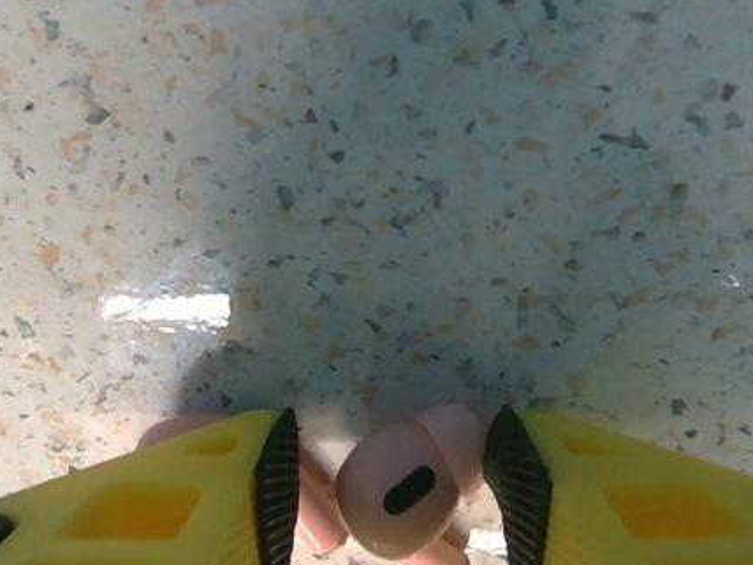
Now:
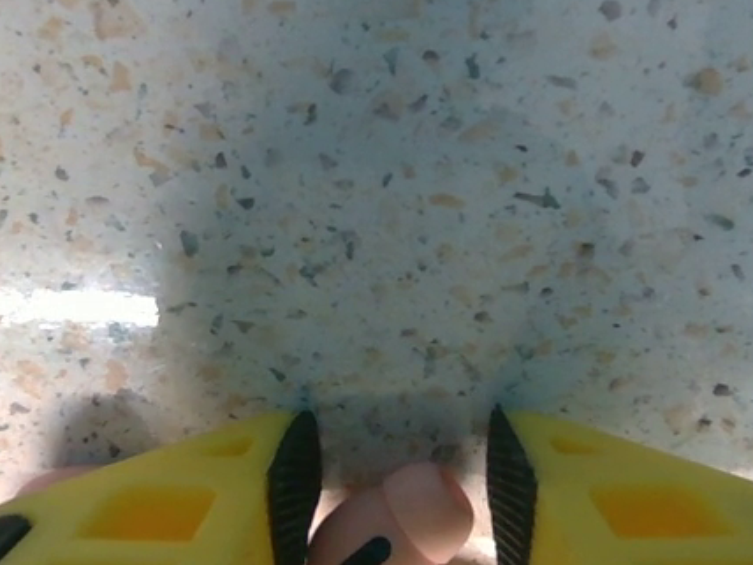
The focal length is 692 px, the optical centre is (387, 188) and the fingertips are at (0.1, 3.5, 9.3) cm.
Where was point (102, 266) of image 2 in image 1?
[208, 222]
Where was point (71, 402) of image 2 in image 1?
[185, 353]
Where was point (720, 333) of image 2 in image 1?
out of view
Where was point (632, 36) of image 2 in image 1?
out of view
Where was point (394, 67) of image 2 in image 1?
[472, 14]
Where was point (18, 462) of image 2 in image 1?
[142, 409]
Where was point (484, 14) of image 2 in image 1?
out of view
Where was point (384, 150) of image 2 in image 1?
[466, 97]
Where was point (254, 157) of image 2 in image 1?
[341, 111]
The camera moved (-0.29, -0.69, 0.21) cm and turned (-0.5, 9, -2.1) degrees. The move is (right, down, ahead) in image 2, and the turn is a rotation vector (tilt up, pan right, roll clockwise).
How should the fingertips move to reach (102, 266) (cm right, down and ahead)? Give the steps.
Match in image 1: (208, 222)
Lens distortion: small
Corrected for the turn = (208, 222) rotated by (0.5, -9, 2.1) degrees = (85, 209)
Parallax in y = 209 - 266 = -57 px
Pixels from centre = 209 - 188 = 21 px
Depth = (focal length * move down - pixels from centre * move ahead) / parallax = (692 * (-0.69) - 21 * 0.21) / (-57) = (-477.48 - 4.41) / (-57) = -481.89 / (-57) = 8.5 cm
Right of the camera = (x - centre x) * depth / focal length = (102 - 387) * 8.5 / 692 = -3.5 cm
Down from the camera = (y - centre y) * depth / focal length = (266 - 188) * 8.5 / 692 = 1.0 cm
Offset = (right, down, depth) - fingertips = (-3.5, 1.0, 8.5) - (0.1, 3.5, 9.3) = (-3.6, -2.5, -0.8) cm
If I closed now, would that point be between the fingertips? no
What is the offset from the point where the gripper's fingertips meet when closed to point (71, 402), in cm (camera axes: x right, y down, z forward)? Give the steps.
Match in image 1: (185, 353)
Lens distortion: small
Corrected for the turn = (185, 353) rotated by (0.5, -9, 2.1) degrees = (55, 347)
Parallax in y = 347 - 402 = -55 px
Pixels from centre = 347 - 188 = 159 px
Depth = (focal length * move down - pixels from centre * move ahead) / parallax = (692 * (-0.69) - 159 * 0.21) / (-55) = (-477.48 - 33.39) / (-55) = -510.87 / (-55) = 9.3 cm
Right of the camera = (x - centre x) * depth / focal length = (71 - 387) * 9.3 / 692 = -4.2 cm
Down from the camera = (y - centre y) * depth / focal length = (402 - 188) * 9.3 / 692 = 2.9 cm
Offset = (right, down, depth) - fingertips = (-4.2, 2.9, 9.3) - (0.1, 3.5, 9.3) = (-4.3, -0.6, 0.0) cm
If I closed now, would that point be between the fingertips? maybe
